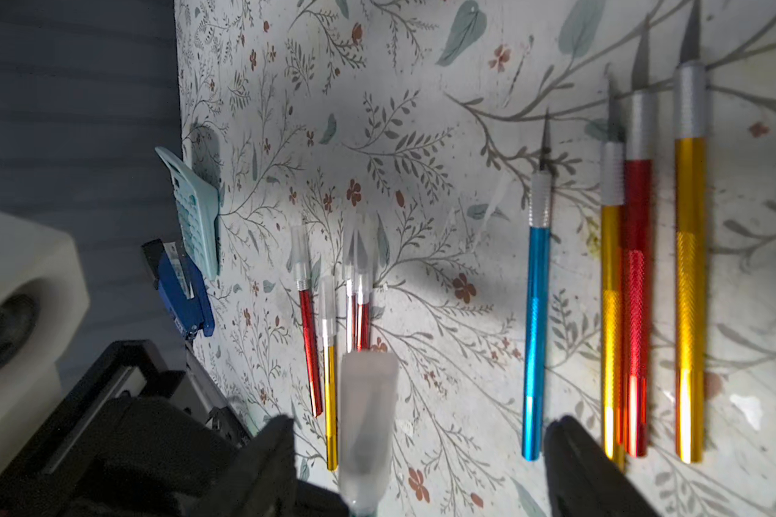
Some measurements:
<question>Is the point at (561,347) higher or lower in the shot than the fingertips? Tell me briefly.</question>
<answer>The point at (561,347) is higher in the shot.</answer>
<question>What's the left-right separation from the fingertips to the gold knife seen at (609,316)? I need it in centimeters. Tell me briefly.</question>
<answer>Something like 6.2 cm to the right.</answer>
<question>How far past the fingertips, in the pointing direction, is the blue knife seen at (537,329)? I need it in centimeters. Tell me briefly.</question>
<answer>Looks like 6.5 cm.</answer>
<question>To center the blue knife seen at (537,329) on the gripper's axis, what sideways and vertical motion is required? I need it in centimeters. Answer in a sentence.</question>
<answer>The gripper should go 4.3 cm to the right and 2.8 cm down.</answer>
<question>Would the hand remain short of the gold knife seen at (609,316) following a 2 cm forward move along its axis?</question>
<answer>yes</answer>
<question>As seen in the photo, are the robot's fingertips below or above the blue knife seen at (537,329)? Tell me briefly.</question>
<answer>In the photo, the robot's fingertips are below the blue knife seen at (537,329).</answer>
